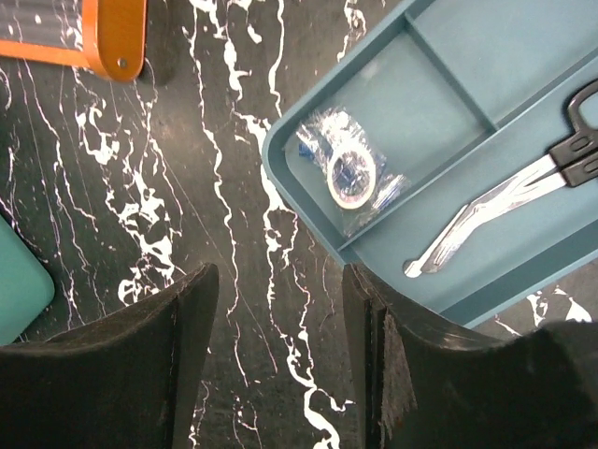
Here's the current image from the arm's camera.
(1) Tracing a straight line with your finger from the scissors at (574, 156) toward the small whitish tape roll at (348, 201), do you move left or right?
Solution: left
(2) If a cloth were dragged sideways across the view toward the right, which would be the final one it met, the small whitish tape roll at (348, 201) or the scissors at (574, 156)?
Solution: the scissors
